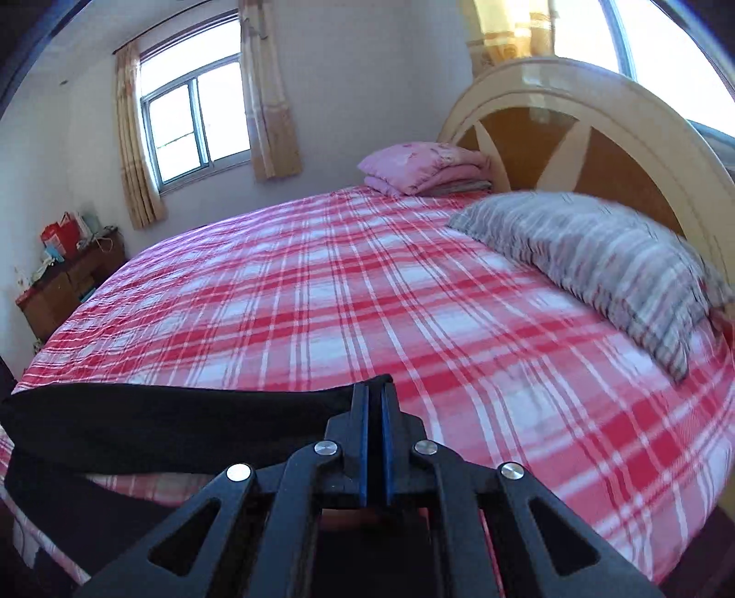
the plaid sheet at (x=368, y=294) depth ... 18 inches
